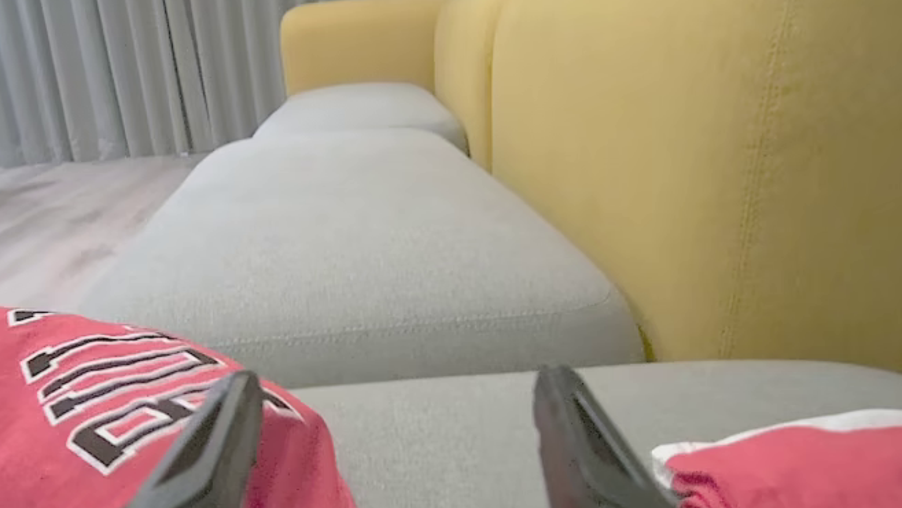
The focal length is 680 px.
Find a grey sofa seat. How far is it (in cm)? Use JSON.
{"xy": [342, 258], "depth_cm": 68.2}
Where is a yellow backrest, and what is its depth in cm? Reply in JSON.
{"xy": [806, 73], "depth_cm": 47.4}
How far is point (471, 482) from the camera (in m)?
0.313
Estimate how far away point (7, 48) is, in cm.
339.0
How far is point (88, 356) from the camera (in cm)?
24.5
